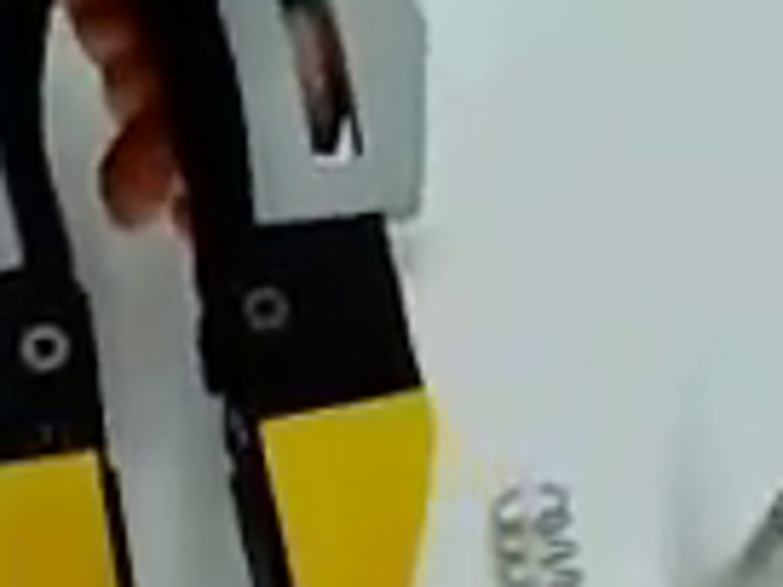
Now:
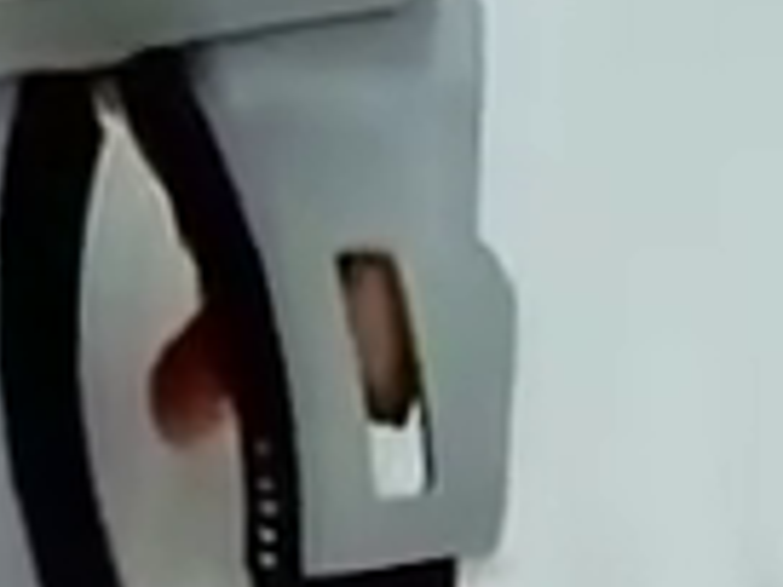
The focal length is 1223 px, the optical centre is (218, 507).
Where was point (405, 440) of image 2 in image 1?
[339, 151]
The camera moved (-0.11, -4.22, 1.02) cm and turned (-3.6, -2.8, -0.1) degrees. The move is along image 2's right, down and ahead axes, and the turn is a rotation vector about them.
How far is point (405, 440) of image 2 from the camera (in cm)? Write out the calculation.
In image 1: (339, 151)
Lens distortion: too large to triangulate
Depth by eye ≈ 12.5 cm
